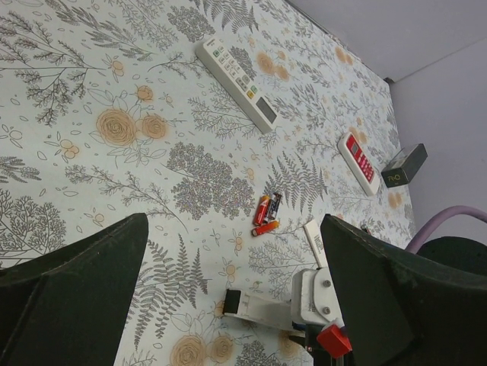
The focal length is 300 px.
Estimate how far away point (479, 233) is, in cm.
66.8
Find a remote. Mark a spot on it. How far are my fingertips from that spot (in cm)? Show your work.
Where the fingertips would meet: at (234, 222), depth ≈ 14.9 cm
Remote: at (211, 52), depth ≈ 38.4 cm
Ahead = object depth − fingertip depth = 38.4 − 14.9 = 23.5 cm
Right of the fingertips ≈ -3.2 cm
Down from the fingertips ≈ -18.9 cm
Distance = √(ahead² + right² + down²) = √(23.5² + (-3.2)² + (-18.9)²) = 30.3 cm
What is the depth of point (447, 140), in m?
0.75
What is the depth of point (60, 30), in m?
0.28
